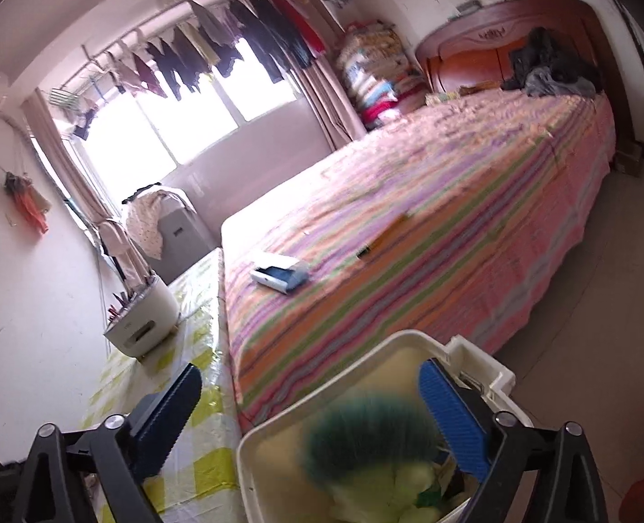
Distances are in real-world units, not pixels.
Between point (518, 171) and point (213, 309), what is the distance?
2.360 feet

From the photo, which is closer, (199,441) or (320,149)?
(199,441)

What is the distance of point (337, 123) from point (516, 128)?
2301 millimetres

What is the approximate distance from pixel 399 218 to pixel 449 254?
0.332 ft

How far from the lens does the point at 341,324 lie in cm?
38.1

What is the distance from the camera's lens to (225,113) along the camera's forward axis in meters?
2.48

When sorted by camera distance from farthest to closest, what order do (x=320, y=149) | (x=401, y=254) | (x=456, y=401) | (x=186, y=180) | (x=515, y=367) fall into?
(x=320, y=149) > (x=186, y=180) > (x=515, y=367) > (x=401, y=254) > (x=456, y=401)

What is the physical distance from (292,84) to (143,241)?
7.049 feet

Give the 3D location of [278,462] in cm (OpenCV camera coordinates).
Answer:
(-4.2, 20.1, 22.5)

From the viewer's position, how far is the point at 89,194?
1.36 m

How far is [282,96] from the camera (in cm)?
262.2

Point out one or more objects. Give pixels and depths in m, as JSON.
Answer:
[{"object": "bin", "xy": [264, 435], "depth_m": 0.225}]

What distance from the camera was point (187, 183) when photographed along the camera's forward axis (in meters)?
2.48

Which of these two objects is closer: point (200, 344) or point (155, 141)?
point (200, 344)

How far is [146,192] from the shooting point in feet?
6.30

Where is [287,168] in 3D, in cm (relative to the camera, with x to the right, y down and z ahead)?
(-34.9, -96.5, 277.9)

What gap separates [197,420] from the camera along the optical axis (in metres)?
0.29

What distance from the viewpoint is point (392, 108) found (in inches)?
84.91
